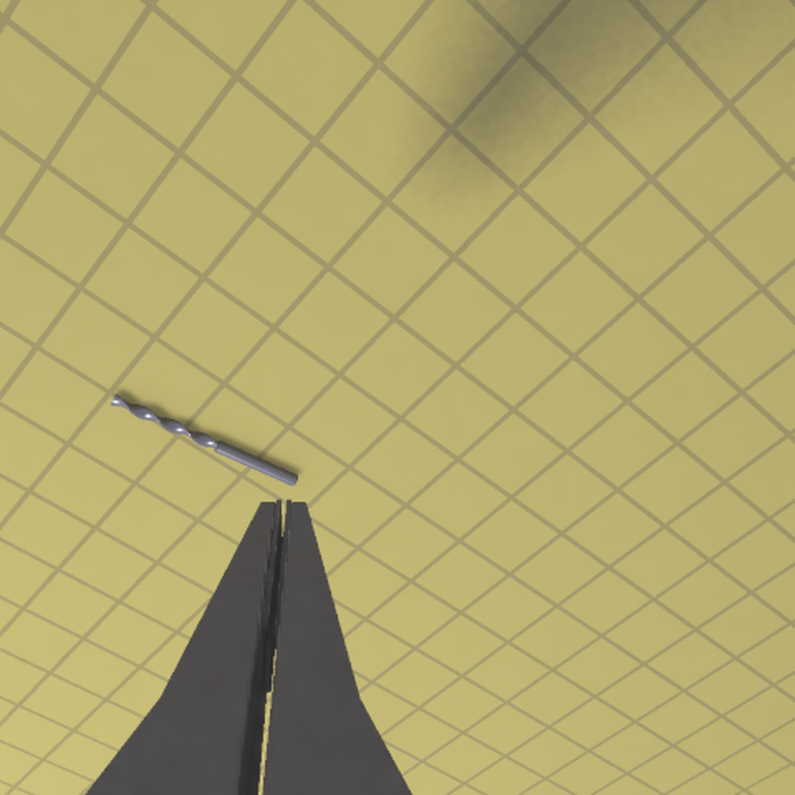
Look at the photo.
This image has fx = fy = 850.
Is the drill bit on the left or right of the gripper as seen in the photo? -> Left.
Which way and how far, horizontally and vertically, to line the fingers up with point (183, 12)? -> About 0.024 m left and 0.079 m up.
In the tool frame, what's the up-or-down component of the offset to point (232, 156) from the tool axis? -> I'd say 0.047 m up.
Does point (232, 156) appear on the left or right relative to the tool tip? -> I'm going with left.
